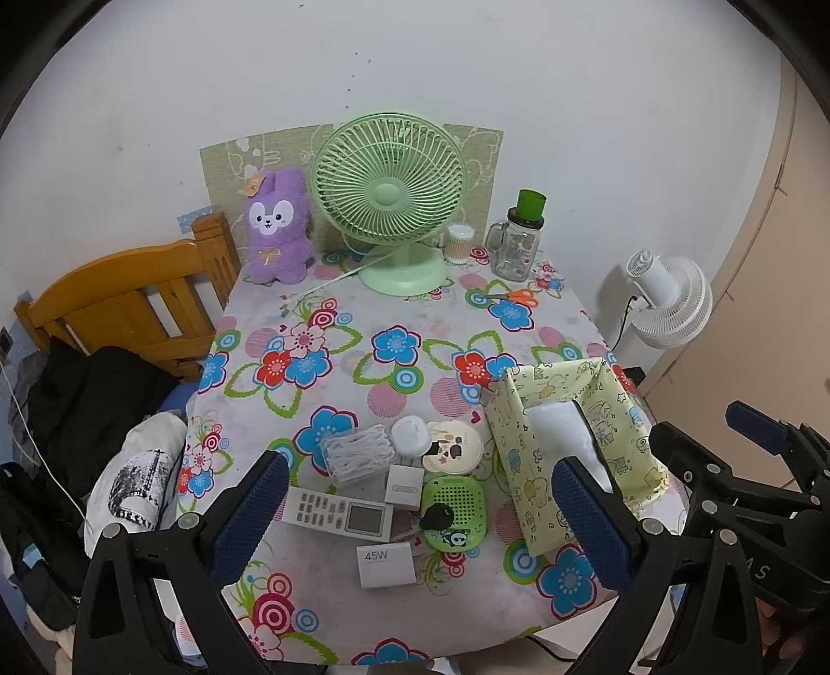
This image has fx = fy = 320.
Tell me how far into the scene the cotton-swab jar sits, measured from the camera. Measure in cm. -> Approx. 61.4 centimeters.
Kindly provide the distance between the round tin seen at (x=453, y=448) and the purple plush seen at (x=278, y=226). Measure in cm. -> Approx. 47.3 centimeters.
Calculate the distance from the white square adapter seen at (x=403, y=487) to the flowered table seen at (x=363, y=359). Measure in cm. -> Approx. 21.0 centimeters.
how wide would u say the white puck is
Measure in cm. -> Approx. 4.4 centimeters.
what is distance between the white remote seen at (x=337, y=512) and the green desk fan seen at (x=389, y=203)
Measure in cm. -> Approx. 38.6 centimeters.
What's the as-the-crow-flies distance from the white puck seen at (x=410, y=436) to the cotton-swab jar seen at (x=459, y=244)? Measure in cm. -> Approx. 41.8 centimeters.
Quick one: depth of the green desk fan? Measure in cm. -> Approx. 38.9 centimeters.
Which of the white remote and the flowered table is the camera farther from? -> The flowered table.
